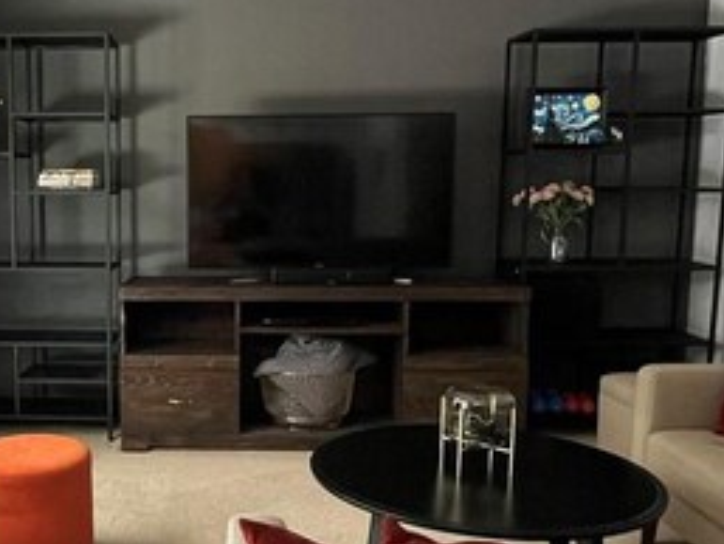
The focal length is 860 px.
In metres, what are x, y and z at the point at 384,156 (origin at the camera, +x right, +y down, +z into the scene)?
(0.08, -0.55, 4.25)

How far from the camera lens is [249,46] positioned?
444cm

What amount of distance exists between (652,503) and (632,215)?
110 inches

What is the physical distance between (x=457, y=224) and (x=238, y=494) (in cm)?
197

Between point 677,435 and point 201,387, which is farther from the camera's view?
point 201,387

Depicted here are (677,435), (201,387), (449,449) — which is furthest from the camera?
(201,387)

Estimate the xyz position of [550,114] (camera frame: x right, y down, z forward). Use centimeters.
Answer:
(86, -76, 444)

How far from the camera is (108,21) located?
4.31m

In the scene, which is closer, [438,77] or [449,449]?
[449,449]

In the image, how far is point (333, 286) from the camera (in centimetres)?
409

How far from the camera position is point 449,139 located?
168 inches

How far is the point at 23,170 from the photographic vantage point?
4250 millimetres

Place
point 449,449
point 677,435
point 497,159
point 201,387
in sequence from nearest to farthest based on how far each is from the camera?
point 449,449 → point 677,435 → point 201,387 → point 497,159

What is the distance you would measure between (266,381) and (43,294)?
4.39 feet

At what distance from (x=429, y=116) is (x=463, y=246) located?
780mm

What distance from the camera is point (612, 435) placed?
3.64 metres

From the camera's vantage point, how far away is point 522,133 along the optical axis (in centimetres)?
464

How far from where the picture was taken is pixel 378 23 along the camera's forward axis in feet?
14.9

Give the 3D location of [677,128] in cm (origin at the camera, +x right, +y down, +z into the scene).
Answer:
(154, -72, 482)

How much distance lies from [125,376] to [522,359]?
6.03 feet

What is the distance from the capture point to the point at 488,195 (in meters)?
4.71

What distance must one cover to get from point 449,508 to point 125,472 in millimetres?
1945
